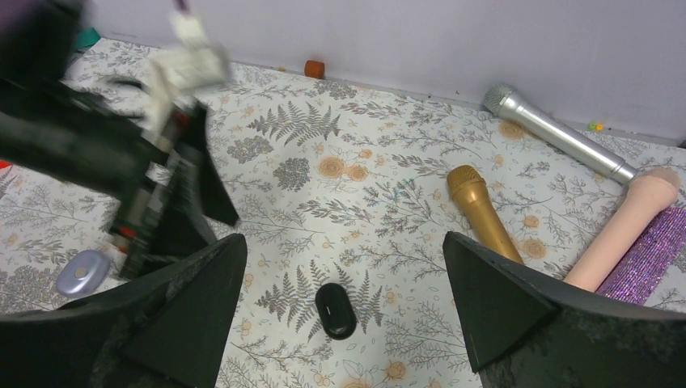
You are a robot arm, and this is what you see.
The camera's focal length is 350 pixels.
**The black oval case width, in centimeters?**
3.8 centimetres

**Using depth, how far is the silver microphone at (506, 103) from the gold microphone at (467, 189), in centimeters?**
17.9 centimetres

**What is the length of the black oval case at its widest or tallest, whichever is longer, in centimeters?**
6.5 centimetres

